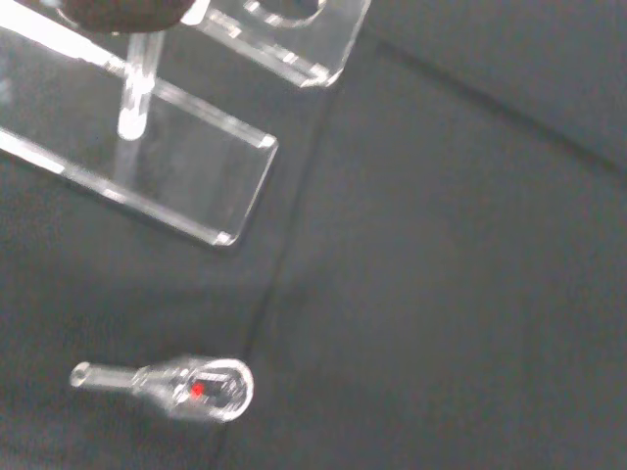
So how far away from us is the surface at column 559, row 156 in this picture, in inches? 23.4
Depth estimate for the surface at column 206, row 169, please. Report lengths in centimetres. 44.6
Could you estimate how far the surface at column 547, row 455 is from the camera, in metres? 0.466
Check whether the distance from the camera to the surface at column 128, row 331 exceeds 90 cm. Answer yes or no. no
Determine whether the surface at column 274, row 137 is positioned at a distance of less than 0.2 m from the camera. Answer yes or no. no
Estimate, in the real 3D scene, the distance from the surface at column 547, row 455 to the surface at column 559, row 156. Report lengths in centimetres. 28.7
